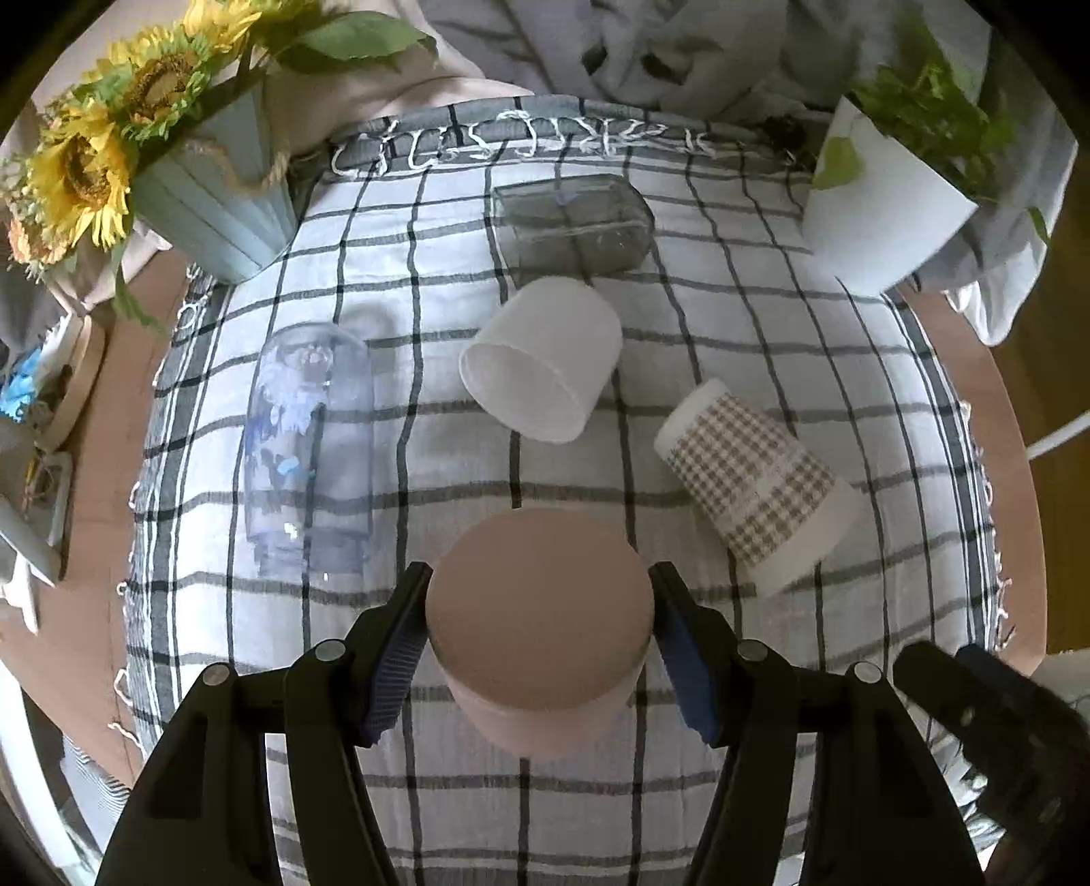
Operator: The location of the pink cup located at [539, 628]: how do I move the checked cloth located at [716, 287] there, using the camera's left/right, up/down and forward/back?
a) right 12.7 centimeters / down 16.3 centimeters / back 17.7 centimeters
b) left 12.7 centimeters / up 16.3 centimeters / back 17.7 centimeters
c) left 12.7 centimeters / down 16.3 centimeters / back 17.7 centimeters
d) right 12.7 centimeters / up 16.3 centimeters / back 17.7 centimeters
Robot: c
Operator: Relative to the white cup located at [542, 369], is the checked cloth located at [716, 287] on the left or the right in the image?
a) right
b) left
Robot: a
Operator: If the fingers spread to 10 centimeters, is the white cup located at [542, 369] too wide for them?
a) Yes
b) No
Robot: b
